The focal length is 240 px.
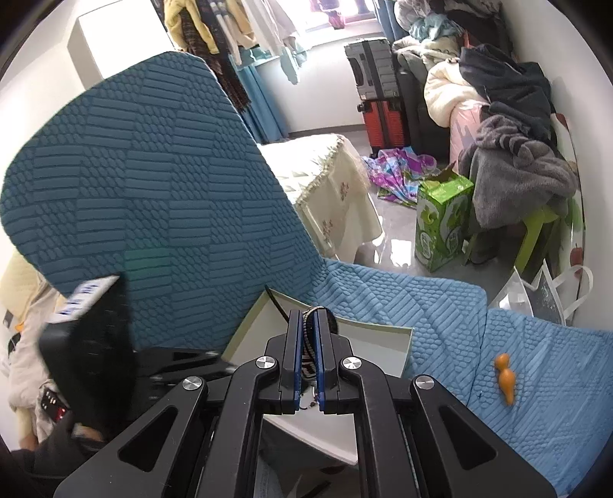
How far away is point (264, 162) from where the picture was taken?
35.4 cm

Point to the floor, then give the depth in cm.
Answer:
[398, 245], 98.7 cm

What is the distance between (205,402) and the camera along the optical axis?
0.200 feet

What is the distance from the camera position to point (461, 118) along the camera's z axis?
0.64 meters

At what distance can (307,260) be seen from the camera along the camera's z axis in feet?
1.55

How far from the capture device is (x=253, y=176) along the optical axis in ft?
1.13

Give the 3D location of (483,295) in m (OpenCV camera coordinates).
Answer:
(0.322, 0.070, 0.328)

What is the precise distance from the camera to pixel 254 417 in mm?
55

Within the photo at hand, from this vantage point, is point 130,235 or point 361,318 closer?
point 130,235

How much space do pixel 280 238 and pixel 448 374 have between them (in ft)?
1.18

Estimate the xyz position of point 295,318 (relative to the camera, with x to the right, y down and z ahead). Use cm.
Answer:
(-0.4, 3.0, 11.0)

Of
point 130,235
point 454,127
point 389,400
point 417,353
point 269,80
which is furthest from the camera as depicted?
point 269,80

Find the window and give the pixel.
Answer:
(358, 7)

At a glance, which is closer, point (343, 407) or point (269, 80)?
point (343, 407)

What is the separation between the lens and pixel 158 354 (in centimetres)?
15.4

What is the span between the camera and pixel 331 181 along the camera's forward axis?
1.982 feet

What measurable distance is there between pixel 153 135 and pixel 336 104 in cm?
208.5

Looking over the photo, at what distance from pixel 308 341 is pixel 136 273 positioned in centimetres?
23.0

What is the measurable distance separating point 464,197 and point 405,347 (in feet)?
1.88
